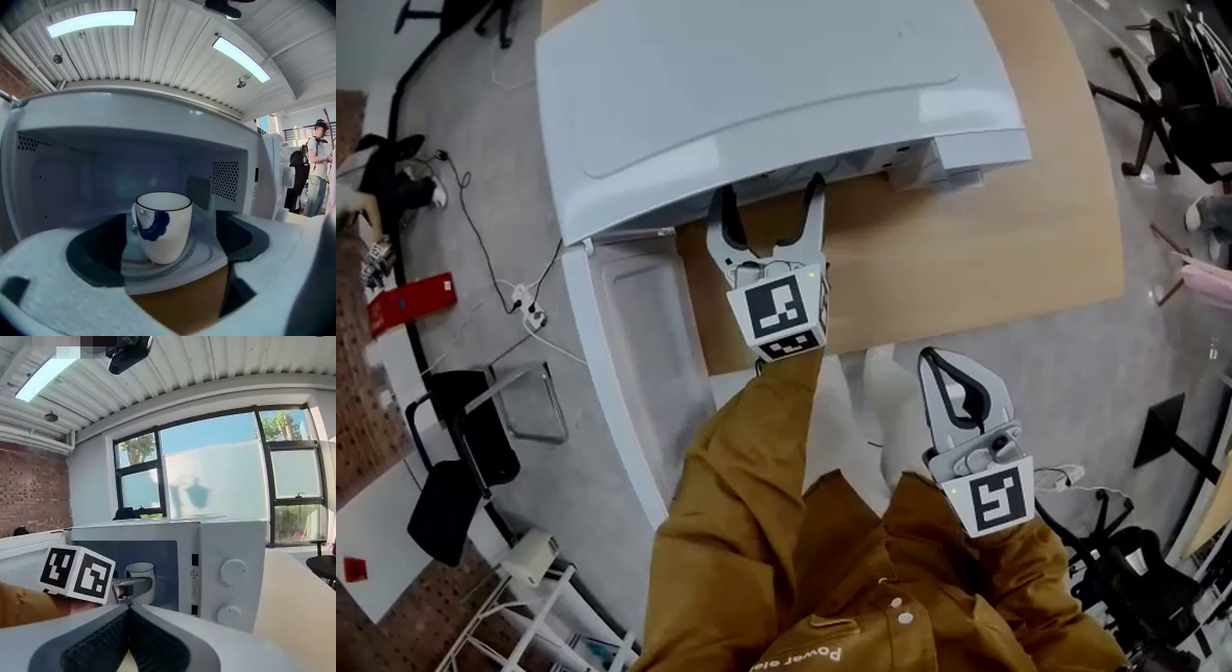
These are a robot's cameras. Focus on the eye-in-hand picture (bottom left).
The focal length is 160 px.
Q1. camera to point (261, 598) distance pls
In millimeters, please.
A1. I'd say 404 millimeters.

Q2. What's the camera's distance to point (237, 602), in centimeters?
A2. I'd say 22.8 centimeters.

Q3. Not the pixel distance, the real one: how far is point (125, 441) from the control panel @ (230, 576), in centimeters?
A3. My estimate is 323.8 centimeters.

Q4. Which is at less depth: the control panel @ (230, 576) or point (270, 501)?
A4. Going with the control panel @ (230, 576).

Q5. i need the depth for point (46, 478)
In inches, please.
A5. The depth is 100.1 inches.

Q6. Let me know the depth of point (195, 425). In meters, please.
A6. I'd estimate 2.655 meters.

